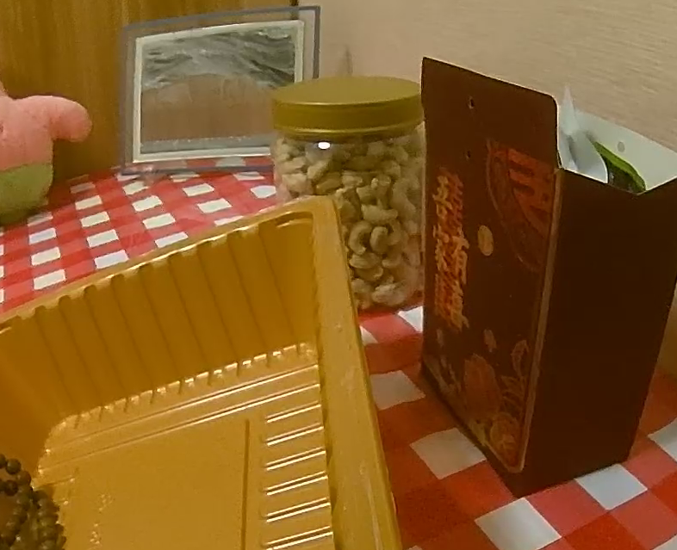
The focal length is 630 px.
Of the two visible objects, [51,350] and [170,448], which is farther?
[51,350]

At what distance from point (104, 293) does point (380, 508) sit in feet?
0.694

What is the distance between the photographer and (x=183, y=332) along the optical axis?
0.295 m

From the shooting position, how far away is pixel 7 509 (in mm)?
225

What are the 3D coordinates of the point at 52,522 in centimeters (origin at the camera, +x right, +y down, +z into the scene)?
(-11.7, 9.5, 22.8)

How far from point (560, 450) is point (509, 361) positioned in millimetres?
47

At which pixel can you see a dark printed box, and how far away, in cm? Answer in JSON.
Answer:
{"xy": [532, 275], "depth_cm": 21.9}

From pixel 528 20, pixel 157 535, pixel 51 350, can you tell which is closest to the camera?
pixel 157 535

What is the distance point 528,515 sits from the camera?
0.249 metres

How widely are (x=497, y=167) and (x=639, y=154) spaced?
0.063 meters

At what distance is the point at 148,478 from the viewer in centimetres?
24.6

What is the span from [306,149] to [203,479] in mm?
210

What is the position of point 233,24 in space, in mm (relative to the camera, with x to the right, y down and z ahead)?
(-106, -265, 629)

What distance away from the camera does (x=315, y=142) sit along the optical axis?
371 mm

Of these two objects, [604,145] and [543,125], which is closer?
[543,125]

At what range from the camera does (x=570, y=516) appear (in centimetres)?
24.6

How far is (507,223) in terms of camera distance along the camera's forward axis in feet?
0.740

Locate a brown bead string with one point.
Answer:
(15, 540)

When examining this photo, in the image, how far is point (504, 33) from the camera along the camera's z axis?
423 mm
